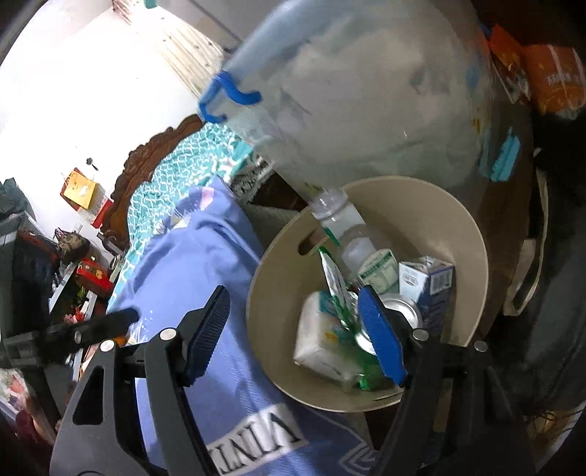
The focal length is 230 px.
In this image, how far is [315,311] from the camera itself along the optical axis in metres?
0.220

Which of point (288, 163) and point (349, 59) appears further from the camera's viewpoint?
point (288, 163)

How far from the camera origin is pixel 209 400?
0.145m

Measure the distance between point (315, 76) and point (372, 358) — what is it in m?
0.243

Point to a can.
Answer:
[403,311]

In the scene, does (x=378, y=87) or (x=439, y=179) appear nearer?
(x=378, y=87)

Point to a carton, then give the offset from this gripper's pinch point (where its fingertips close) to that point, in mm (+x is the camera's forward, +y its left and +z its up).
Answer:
(429, 286), offset (47, -123, -9)

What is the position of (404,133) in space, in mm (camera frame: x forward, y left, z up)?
(164, -96, 88)

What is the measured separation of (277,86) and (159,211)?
4.436ft

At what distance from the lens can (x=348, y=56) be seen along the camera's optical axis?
120mm

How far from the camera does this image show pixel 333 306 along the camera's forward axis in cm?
22.4

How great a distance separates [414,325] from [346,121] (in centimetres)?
18.9

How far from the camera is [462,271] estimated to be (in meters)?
0.145

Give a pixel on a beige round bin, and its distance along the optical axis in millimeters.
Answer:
[473, 253], 122 millimeters

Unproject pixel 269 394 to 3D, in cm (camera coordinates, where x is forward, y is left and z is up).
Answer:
(12.5, 1.6, -10.8)

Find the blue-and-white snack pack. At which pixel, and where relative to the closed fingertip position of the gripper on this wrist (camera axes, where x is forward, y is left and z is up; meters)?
(322, 337), offset (0.051, -0.025, -0.051)

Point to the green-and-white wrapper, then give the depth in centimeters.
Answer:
[335,282], 20.0 centimeters

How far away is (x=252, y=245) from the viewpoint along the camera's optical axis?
1.086ft

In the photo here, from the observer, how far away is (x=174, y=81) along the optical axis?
5.800 ft

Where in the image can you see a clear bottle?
[348,227]

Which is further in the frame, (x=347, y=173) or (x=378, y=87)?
(x=347, y=173)

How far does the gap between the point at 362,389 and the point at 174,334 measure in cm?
16.2

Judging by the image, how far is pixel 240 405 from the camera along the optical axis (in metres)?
0.126
